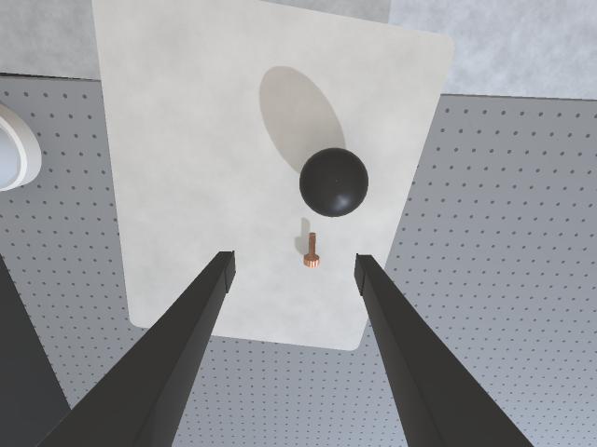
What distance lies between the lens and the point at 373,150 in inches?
11.73

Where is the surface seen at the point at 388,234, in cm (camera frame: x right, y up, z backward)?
(10.7, -1.3, -33.8)

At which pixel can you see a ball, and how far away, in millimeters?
(333, 182), 245 millimeters

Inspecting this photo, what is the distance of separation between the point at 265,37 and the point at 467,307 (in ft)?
1.32

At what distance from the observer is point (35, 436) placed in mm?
555

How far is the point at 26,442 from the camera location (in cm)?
53.6

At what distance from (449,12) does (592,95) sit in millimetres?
685

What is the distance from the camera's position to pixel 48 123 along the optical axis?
11.35 inches

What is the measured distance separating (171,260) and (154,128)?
6.16 inches

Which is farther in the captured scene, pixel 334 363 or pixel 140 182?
pixel 334 363

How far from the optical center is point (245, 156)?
11.85 inches

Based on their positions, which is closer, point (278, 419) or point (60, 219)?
point (60, 219)

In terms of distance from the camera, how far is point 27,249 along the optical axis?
13.71 inches

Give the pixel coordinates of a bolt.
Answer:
[312, 255]

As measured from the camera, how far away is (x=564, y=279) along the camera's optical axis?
36.6 cm

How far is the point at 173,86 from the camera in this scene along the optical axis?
273mm

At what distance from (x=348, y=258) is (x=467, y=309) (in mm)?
186

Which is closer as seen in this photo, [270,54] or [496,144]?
[270,54]

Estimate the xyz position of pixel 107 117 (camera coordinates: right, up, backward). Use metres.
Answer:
(-0.190, 0.106, -0.285)
